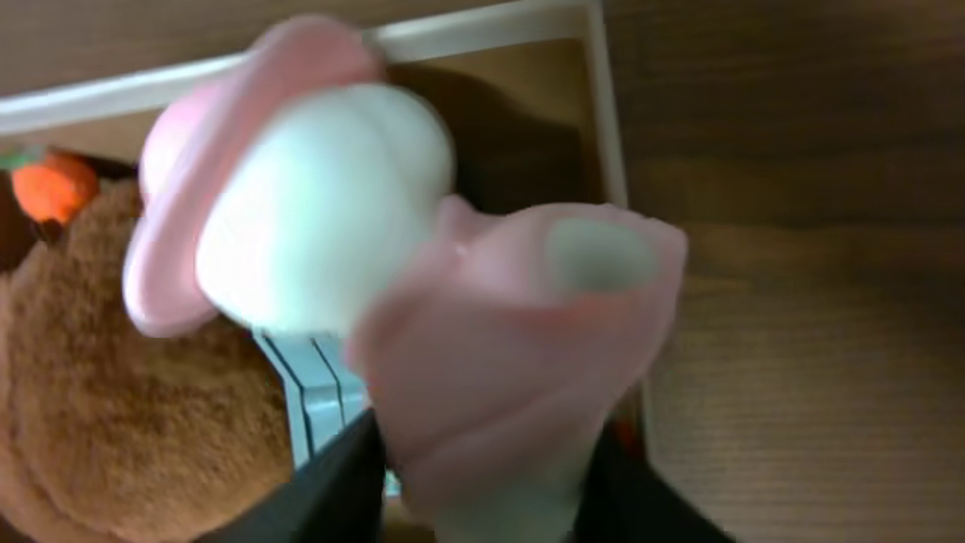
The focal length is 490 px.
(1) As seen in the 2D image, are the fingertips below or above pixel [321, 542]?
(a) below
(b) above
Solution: (b) above
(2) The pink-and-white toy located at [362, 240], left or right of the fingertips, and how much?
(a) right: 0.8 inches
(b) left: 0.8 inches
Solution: (b) left: 0.8 inches
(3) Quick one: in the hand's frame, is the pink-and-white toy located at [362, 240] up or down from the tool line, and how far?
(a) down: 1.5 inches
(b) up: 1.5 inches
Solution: (b) up: 1.5 inches
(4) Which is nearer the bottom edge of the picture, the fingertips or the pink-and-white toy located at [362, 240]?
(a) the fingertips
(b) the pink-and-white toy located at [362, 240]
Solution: (a) the fingertips
